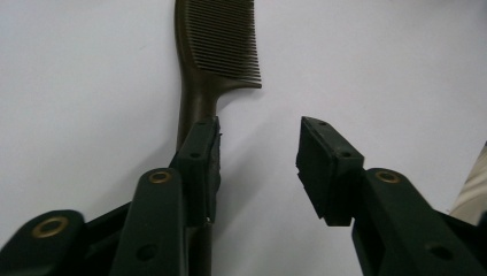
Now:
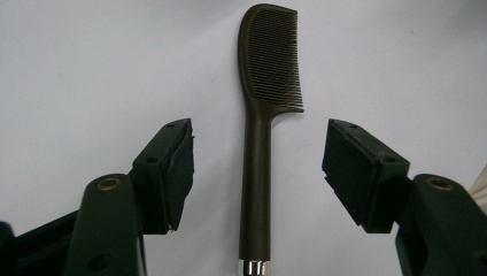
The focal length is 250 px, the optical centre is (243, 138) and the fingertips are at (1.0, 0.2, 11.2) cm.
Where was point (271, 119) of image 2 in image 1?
[218, 95]
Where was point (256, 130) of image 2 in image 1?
[195, 109]
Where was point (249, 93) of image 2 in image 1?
[188, 62]
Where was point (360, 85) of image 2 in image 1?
[332, 58]
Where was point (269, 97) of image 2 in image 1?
[215, 68]
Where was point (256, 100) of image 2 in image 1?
[197, 71]
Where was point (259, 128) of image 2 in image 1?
[198, 106]
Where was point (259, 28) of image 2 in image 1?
out of view
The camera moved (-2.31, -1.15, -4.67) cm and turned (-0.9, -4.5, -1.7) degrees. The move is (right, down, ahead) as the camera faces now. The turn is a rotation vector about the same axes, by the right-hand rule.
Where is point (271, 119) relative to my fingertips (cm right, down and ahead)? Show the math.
Same point in image 1: (218, 95)
Lens distortion: small
Without the rotation = (218, 95) rotated by (0.9, 4.5, 1.7) degrees = (239, 91)
Disparity in x = 239 - 271 = -32 px
Pixels from centre = 239 - 243 = -4 px
Depth = (focal length * move right - pixels from centre * move ahead) / disparity = (250 * (-2.31) - (-4) * (-4.67)) / (-32) = (-577.5 - 18.68) / (-32) = -596.18 / (-32) = 18.6 cm
Right of the camera = (x - centre x) * depth / focal length = (271 - 243) * 18.6 / 250 = 2.1 cm
Down from the camera = (y - centre y) * depth / focal length = (119 - 138) * 18.6 / 250 = -1.4 cm
Offset = (right, down, depth) - fingertips = (2.1, -1.4, 18.6) - (1.0, 0.2, 11.2) = (1.1, -1.6, 7.4) cm
Would closing now pinch that exact spot? no
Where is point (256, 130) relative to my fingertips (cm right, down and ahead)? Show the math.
Same point in image 1: (195, 109)
Lens distortion: small
Without the rotation = (195, 109) rotated by (0.9, 4.5, 1.7) degrees = (216, 104)
Disparity in x = 216 - 256 = -40 px
Pixels from centre = 216 - 243 = -27 px
Depth = (focal length * move right - pixels from centre * move ahead) / disparity = (250 * (-2.31) - (-27) * (-4.67)) / (-40) = (-577.5 - 126.09) / (-40) = -703.59 / (-40) = 17.6 cm
Right of the camera = (x - centre x) * depth / focal length = (256 - 243) * 17.6 / 250 = 0.9 cm
Down from the camera = (y - centre y) * depth / focal length = (130 - 138) * 17.6 / 250 = -0.6 cm
Offset = (right, down, depth) - fingertips = (0.9, -0.6, 17.6) - (1.0, 0.2, 11.2) = (-0.1, -0.8, 6.4) cm
Would closing now pinch that exact spot? no
